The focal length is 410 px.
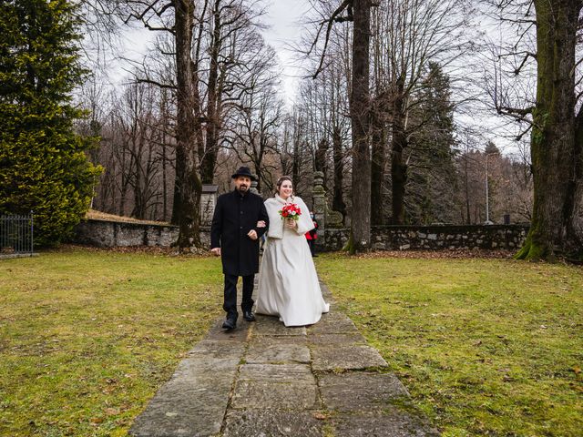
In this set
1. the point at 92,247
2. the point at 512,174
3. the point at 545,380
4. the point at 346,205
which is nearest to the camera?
the point at 545,380

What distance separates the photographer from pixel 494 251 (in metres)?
15.8

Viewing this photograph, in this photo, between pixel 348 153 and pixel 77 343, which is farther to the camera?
pixel 348 153

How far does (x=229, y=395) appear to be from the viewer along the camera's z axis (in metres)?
2.96

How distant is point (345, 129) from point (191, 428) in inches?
1040

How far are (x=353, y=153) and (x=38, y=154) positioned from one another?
12.1 metres

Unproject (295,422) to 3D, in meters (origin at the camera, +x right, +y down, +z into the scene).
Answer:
(0.03, 1.27, 2.54)

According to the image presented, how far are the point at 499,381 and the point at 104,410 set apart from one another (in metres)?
3.02

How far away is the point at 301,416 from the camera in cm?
262

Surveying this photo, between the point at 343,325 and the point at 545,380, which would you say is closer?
the point at 545,380

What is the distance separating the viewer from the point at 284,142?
123 ft

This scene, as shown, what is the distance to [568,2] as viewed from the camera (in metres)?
11.7

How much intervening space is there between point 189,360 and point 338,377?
1390 mm

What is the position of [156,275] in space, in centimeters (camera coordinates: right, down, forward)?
(-341, 143, 1032)

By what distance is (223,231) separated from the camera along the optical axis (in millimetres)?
5289

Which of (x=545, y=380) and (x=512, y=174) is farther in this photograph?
(x=512, y=174)

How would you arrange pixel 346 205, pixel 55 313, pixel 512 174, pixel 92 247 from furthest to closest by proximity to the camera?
pixel 512 174 → pixel 346 205 → pixel 92 247 → pixel 55 313

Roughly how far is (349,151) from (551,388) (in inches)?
485

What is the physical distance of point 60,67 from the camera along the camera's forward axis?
54.7 ft

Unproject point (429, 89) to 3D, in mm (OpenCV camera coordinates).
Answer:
(6748, -6303, 20047)

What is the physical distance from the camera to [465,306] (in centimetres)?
629

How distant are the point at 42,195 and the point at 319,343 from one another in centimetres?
1553

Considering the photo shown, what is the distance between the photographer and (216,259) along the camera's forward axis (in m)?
14.5
